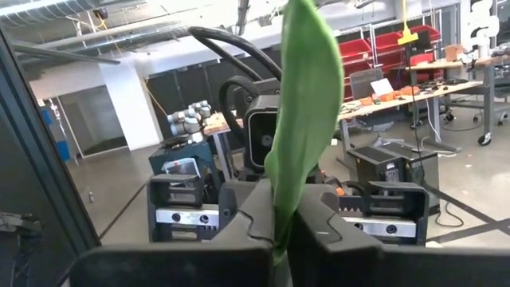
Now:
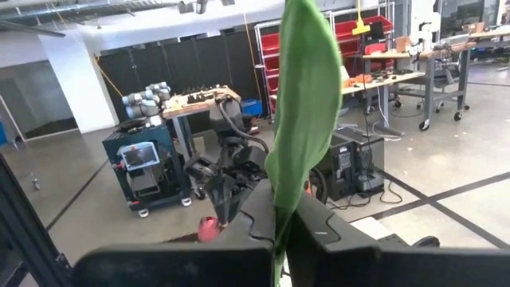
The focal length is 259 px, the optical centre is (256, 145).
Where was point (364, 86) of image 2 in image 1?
[411, 98]
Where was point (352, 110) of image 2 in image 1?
[397, 124]
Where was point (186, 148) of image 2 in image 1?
[225, 165]
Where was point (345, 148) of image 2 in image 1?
[393, 165]
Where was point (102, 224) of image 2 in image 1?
[146, 237]
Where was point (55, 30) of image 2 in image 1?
[112, 58]
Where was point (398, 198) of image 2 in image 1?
[458, 221]
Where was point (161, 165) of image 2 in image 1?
[201, 181]
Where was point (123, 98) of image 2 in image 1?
[168, 116]
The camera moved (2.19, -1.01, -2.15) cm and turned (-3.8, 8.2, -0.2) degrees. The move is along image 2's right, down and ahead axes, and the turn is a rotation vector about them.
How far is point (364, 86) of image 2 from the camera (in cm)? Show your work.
Same point in image 1: (411, 98)
Lens distortion: small
Corrected for the turn = (411, 98) rotated by (3.8, -8.2, 0.2) degrees = (366, 84)
Shift in x = 366 − 364 = 2 px, too small to triangulate
Depth by eye ≈ 299.0 cm
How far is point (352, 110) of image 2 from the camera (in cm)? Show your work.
Same point in image 1: (397, 124)
Lens distortion: small
Corrected for the turn = (397, 124) rotated by (3.8, -8.2, 0.2) degrees = (353, 109)
Shift in x = 353 − 352 = 1 px, too small to triangulate
Depth by eye ≈ 402.6 cm
